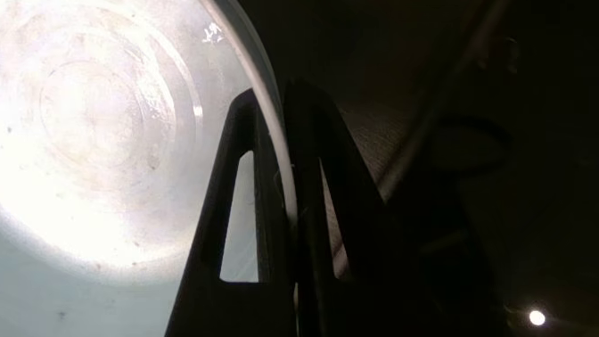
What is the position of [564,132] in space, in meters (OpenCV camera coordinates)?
(0.096, -0.014, 0.224)

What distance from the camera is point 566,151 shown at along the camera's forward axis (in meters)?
0.23

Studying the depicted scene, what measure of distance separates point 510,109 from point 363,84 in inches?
2.14

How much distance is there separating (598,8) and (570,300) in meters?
0.11

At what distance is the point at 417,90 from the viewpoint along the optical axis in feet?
0.74

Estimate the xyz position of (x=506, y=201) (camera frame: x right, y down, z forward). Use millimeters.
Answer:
(77, 12, 231)

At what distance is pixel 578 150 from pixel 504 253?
0.155ft

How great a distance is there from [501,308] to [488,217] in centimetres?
3.7

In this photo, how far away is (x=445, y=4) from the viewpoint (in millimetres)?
218

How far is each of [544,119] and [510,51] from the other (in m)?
0.03

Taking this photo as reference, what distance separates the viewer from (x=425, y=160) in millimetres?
231

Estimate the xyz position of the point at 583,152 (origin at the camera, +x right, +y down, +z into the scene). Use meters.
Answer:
(0.103, -0.006, 0.225)

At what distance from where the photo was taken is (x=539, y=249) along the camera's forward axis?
23.4 cm

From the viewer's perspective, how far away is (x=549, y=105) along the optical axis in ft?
0.73

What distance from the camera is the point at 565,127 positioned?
0.22 m

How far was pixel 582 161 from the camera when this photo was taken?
0.23 meters

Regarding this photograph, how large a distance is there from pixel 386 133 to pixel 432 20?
0.05 meters

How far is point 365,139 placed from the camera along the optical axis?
22.9 centimetres
